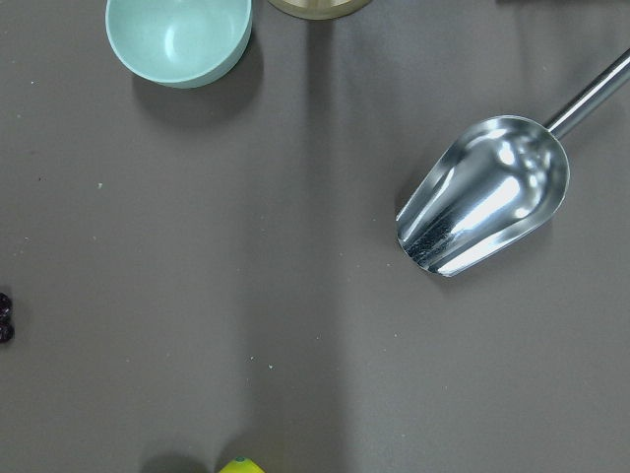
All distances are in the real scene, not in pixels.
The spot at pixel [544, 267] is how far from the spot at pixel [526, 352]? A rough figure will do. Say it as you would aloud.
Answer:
eight centimetres
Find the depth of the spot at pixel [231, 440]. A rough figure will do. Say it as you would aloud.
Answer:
forty-two centimetres
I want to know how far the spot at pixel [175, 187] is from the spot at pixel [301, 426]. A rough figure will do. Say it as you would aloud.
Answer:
twenty-six centimetres
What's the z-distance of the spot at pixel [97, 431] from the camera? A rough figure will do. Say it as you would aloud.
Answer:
forty-four centimetres
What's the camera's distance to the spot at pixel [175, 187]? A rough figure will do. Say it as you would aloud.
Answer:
forty-five centimetres
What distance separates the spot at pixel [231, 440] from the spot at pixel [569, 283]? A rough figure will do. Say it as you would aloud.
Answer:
thirty-three centimetres
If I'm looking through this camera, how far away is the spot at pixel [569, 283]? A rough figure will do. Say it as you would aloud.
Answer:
thirty-nine centimetres
